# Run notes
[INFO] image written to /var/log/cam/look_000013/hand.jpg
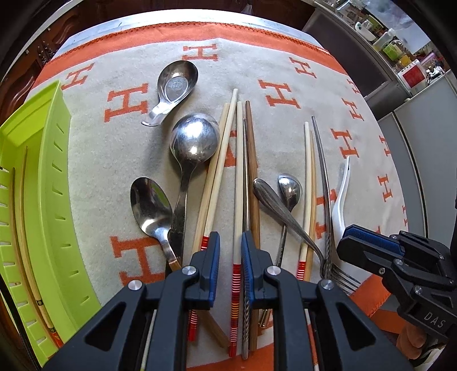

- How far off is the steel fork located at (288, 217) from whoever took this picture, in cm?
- 14.0 centimeters
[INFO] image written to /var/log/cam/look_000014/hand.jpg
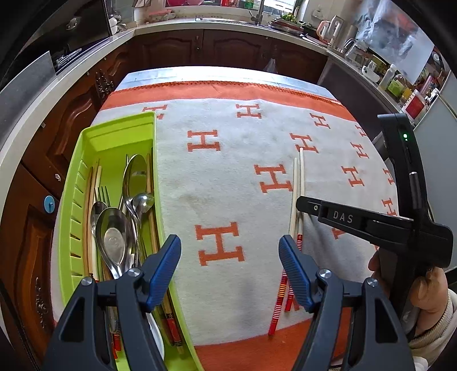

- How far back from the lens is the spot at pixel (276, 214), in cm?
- 20.5 centimeters
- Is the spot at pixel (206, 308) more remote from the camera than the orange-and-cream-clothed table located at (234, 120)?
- nope
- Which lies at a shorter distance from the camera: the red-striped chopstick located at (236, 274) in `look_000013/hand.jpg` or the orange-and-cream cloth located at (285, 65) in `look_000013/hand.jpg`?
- the red-striped chopstick
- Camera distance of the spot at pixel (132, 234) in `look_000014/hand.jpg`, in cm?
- 15.6 centimeters
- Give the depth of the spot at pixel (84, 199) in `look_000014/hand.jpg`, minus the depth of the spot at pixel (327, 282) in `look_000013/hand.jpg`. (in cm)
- 10.6 centimeters
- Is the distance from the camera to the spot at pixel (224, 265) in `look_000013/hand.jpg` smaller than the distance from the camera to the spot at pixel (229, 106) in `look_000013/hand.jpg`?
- yep
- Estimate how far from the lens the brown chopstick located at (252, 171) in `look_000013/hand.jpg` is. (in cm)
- 14.5 centimeters
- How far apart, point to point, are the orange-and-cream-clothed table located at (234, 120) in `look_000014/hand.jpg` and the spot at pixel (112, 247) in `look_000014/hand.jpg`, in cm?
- 25.9 centimeters
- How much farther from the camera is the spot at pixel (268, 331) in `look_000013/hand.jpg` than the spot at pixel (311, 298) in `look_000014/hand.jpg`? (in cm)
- 5.6 centimeters
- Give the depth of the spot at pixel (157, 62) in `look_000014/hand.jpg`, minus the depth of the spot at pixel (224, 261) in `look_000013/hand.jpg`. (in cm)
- 55.3 centimeters
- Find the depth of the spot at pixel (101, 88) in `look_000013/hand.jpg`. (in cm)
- 13.2 centimeters
